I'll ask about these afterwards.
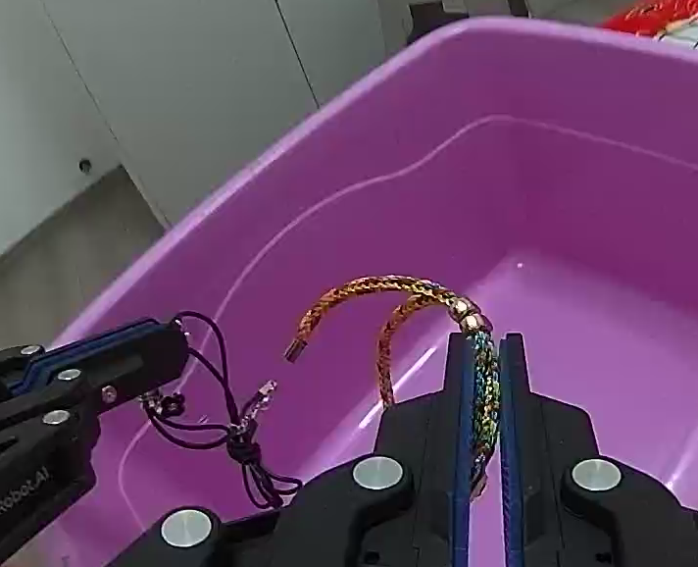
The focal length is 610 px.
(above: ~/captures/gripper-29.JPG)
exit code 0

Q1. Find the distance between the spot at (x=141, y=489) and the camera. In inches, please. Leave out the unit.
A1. 11.7

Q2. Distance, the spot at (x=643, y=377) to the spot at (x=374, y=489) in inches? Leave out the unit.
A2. 12.7

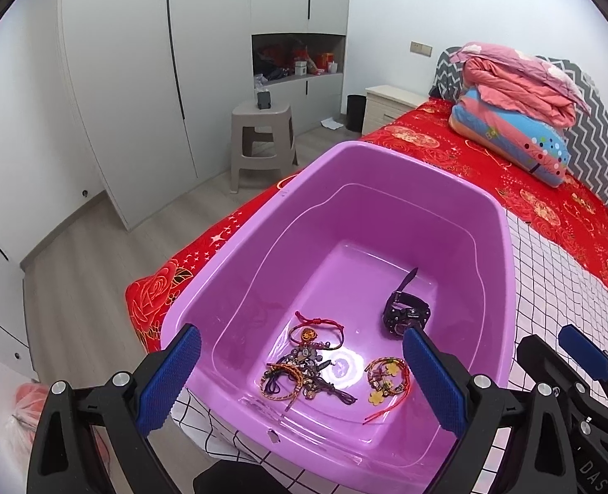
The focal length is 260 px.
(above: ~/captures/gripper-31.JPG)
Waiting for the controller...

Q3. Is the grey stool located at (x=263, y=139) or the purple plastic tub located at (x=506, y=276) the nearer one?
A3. purple plastic tub

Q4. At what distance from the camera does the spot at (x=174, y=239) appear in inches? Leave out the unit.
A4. 46.7

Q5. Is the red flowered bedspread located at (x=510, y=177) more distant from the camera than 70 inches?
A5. no

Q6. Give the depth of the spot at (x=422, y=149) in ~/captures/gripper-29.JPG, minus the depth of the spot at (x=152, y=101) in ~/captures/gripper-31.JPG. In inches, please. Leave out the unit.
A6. -22.6

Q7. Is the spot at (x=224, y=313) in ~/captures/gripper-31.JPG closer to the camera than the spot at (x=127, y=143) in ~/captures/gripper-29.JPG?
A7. yes

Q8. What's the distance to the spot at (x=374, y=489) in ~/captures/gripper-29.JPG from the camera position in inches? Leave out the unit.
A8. 3.2

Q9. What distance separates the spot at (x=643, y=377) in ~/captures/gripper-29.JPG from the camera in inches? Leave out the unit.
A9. 13.6

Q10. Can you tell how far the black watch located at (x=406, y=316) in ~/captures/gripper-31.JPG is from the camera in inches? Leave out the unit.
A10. 12.6

